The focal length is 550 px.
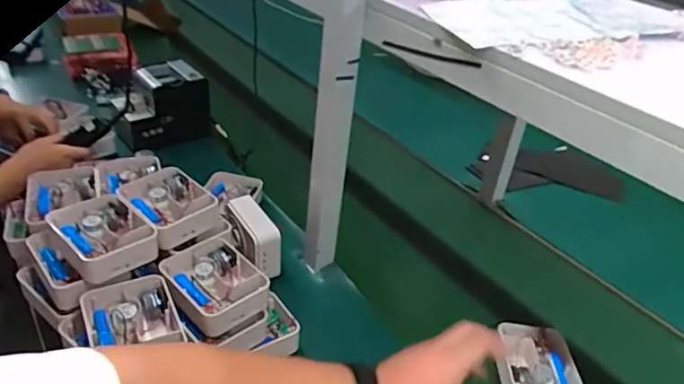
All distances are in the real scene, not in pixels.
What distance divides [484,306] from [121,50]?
101.3 centimetres

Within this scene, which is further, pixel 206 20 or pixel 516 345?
pixel 206 20

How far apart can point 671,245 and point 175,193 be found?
2.985 feet

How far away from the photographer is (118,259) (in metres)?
0.67

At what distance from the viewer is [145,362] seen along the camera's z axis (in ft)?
1.54

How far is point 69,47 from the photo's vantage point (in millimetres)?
1354

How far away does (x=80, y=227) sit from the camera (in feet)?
2.31

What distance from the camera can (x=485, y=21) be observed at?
2.101ft

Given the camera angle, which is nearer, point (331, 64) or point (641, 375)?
point (331, 64)

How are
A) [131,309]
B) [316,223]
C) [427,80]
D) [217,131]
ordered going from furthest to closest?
[427,80], [217,131], [316,223], [131,309]

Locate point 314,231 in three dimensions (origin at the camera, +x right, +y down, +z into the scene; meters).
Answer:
(-0.045, 0.065, 0.910)

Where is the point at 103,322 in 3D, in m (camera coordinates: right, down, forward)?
(-0.279, 0.153, 0.644)

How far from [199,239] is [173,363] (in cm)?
29.9

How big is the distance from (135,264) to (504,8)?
1.847 feet

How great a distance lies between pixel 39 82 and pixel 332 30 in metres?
0.93

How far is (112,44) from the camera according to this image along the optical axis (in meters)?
1.34

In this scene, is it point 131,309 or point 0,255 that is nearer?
point 131,309

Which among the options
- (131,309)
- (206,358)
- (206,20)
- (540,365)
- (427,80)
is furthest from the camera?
(206,20)

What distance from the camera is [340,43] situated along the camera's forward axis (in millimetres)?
759

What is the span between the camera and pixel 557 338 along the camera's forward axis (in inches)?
32.73

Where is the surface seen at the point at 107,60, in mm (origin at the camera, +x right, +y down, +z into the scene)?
(-574, -322, 1344)

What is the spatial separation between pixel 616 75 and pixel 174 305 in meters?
0.55

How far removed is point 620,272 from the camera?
110.7 centimetres
